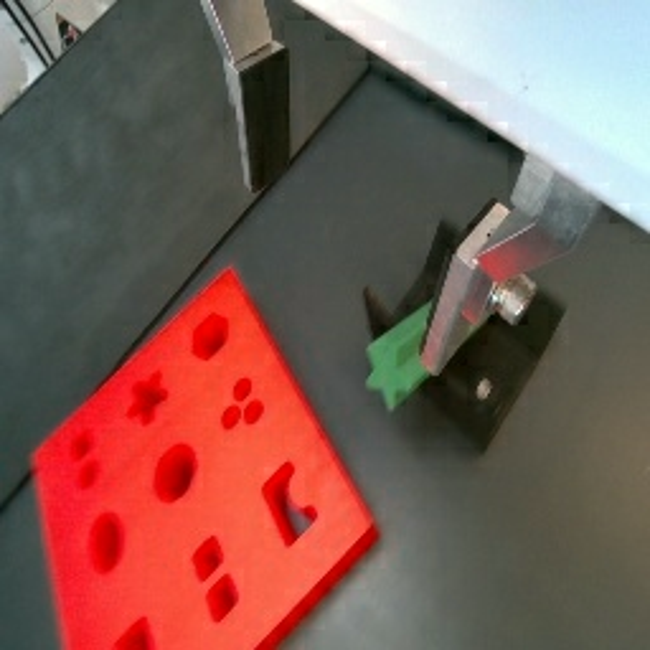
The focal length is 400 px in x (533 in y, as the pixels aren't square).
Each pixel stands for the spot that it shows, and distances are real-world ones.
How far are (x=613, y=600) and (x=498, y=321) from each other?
0.17 meters

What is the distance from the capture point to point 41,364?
1.369 feet

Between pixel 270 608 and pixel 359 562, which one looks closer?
pixel 270 608

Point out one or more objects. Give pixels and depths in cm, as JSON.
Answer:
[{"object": "board", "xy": [189, 496], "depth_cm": 31.8}, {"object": "fixture", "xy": [501, 387], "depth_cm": 33.2}]

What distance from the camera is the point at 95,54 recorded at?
0.41 meters

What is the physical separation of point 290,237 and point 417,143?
169 millimetres

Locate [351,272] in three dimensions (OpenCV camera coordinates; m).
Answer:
(0.036, -0.043, 0.418)

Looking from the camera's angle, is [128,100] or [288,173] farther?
[288,173]

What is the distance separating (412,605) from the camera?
0.976 ft

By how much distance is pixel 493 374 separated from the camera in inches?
13.27

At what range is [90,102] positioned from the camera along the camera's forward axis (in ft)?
1.35

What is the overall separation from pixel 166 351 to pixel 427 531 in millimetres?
261

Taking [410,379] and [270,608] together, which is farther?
[270,608]

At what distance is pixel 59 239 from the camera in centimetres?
41.3

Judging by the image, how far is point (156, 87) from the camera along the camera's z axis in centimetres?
43.3

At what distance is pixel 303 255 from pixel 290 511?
208 mm

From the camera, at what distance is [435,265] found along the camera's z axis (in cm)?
38.1

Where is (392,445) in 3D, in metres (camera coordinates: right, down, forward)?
(0.065, 0.076, 0.344)
